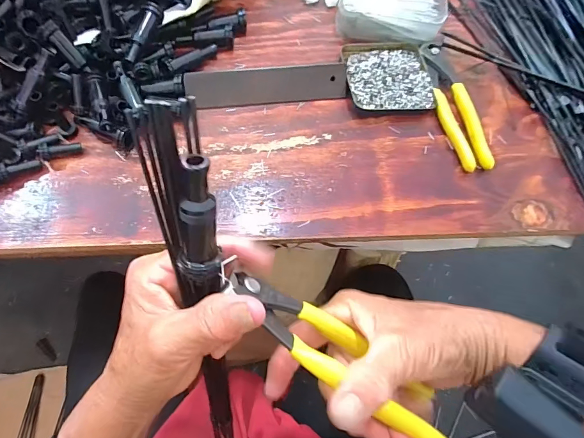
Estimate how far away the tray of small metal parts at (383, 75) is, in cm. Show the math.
Edge pixels: (346, 82), (433, 83)
Actual size parallel to the image plane: about 10.0 cm
Size in the image = sqrt((433 - 346)^2 + (83 - 82)^2) = 87 px
Focal length: about 370 px
Distance = focal length * actual size / size in the image = 370 * 10.0 / 87 = 42.5 cm
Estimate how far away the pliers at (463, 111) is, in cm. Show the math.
Edge pixels: (430, 45), (484, 171)
Actual size parallel to the image plane: about 15.2 cm
Size in the image = sqrt((484 - 430)^2 + (171 - 45)^2) = 137 px
Distance = focal length * actual size / size in the image = 370 * 15.2 / 137 = 41.1 cm
